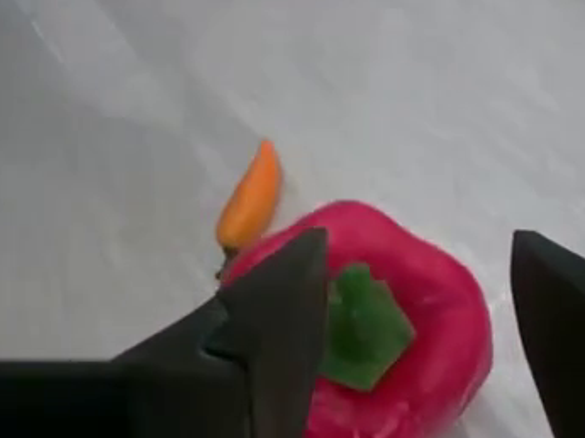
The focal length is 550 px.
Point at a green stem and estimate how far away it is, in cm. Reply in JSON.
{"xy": [368, 343], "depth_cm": 13.1}
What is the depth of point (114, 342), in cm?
21.0
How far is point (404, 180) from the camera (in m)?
0.240
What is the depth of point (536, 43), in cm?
27.6
